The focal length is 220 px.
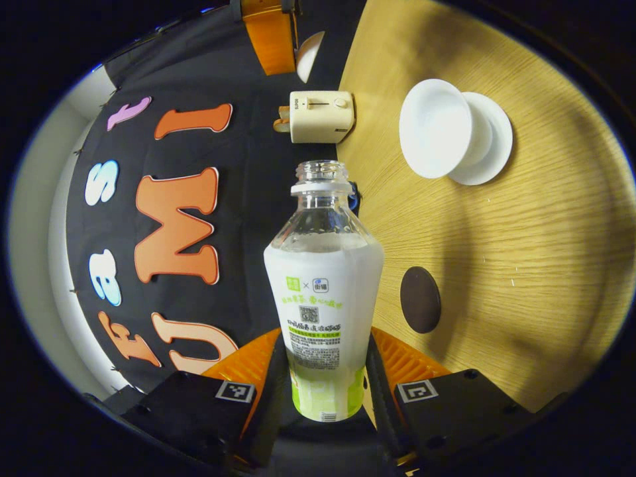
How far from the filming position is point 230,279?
0.525 m

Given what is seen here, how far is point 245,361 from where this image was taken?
0.092 meters

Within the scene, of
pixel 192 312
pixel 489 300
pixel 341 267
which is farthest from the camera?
pixel 192 312

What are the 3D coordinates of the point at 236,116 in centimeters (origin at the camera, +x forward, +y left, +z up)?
(55.8, 27.2, 45.8)

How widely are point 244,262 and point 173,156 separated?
449 millimetres

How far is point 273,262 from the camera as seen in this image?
0.300ft

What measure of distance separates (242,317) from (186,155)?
1.856 feet

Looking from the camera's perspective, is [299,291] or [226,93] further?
[226,93]

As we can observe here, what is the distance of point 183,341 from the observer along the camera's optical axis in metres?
0.481

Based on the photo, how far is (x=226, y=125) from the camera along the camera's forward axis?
54.6cm

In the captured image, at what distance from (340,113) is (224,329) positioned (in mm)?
710

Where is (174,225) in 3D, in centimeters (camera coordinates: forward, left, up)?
(50.0, 40.6, 4.3)

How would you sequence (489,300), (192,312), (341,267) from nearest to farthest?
(341,267), (489,300), (192,312)

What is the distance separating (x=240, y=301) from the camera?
0.522 meters

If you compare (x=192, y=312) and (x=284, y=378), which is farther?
(x=192, y=312)

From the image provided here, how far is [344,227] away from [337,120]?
0.474 meters

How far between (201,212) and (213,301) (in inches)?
10.98

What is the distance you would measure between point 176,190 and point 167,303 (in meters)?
0.375

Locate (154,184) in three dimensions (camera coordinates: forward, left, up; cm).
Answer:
(49.2, 50.7, 19.2)

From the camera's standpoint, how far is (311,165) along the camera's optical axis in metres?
0.094

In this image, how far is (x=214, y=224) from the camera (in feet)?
1.762

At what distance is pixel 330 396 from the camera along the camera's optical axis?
3.94 inches

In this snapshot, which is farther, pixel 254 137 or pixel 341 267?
pixel 254 137
